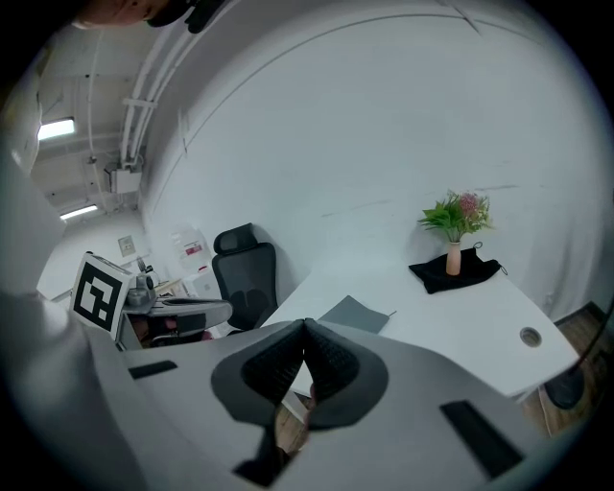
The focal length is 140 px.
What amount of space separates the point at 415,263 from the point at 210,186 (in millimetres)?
1472

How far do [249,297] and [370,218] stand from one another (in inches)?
34.06

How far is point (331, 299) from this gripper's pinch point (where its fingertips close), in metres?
0.460

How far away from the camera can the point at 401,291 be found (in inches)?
17.77

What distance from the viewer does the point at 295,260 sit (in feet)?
2.821

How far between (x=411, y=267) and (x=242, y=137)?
3.927ft

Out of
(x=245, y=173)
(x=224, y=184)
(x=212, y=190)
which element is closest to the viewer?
(x=245, y=173)

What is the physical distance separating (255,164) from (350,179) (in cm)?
56.6

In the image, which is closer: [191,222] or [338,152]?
[338,152]

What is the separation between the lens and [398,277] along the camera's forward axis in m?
0.536

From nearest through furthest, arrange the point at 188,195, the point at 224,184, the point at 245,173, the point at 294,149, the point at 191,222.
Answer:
1. the point at 294,149
2. the point at 245,173
3. the point at 224,184
4. the point at 188,195
5. the point at 191,222

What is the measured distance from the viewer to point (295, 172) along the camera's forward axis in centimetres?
68.9

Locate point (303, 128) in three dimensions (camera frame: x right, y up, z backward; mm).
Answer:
(-10, 590, -598)

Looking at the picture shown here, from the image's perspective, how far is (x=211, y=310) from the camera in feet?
0.516

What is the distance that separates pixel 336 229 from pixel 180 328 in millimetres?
670

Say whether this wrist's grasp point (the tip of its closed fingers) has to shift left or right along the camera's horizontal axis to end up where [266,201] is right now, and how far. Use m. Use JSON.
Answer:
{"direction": "left", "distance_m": 0.227}

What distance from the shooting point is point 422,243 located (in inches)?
21.18

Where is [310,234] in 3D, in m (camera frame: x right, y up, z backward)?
(0.024, 0.073, -0.764)

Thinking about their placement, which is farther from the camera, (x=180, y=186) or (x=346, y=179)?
(x=180, y=186)

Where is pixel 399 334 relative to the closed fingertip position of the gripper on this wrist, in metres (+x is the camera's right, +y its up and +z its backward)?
(0.241, -0.162, -0.187)

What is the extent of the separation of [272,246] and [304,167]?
0.474 meters

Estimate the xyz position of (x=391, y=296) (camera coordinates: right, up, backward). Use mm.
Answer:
(294, -166, -439)

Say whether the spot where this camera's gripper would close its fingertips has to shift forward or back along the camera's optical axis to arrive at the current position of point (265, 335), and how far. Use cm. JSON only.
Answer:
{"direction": "back", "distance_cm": 2.5}

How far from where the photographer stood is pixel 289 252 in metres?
0.859

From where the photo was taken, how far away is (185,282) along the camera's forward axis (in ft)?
3.810

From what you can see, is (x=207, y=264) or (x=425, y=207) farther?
(x=207, y=264)

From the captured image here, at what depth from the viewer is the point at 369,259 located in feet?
2.189
